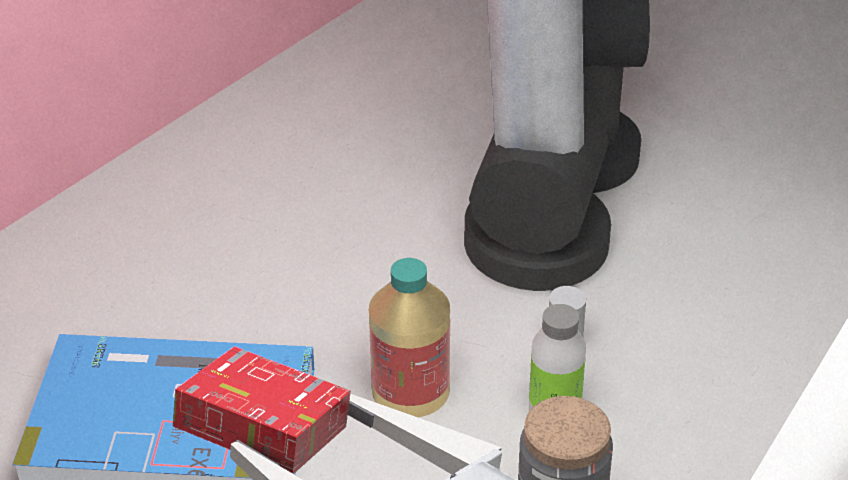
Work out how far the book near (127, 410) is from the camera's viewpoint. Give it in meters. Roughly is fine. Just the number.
1.4
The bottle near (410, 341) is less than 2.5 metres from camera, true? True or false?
true
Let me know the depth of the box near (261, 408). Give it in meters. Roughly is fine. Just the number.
1.0
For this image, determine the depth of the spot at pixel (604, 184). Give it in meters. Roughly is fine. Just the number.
1.6
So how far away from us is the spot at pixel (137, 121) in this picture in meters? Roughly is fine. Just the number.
1.7
